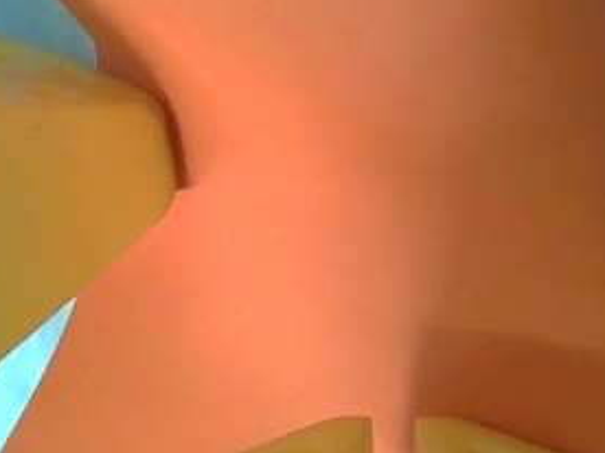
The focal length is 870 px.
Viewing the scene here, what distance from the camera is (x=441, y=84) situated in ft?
0.271

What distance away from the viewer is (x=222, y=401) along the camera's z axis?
5.09 inches

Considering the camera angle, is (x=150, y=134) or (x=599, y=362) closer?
(x=599, y=362)

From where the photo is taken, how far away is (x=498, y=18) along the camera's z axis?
76 mm

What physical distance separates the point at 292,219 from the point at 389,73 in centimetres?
2.6

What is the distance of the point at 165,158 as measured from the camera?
0.387 ft

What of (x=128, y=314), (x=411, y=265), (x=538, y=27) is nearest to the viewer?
(x=538, y=27)

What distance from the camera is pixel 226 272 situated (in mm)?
120

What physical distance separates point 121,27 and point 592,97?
0.073 m

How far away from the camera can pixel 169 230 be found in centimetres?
12.7

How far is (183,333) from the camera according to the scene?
13.2 cm

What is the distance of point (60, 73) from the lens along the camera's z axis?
0.119 m

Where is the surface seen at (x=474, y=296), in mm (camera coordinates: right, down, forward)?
(18, 7, 88)

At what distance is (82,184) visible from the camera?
0.103 metres

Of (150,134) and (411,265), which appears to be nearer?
(411,265)

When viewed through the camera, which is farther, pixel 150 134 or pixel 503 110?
pixel 150 134

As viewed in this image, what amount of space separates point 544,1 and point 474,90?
0.012 m

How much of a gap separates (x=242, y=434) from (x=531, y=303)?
5.9 centimetres

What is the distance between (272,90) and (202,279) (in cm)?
3.4

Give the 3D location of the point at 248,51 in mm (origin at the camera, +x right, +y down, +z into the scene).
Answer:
(-6, -21, 102)

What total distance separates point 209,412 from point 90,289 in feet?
0.102

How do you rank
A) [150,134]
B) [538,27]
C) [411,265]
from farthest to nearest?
[150,134] > [411,265] > [538,27]

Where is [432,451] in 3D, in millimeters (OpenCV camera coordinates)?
(12, 21, 82)
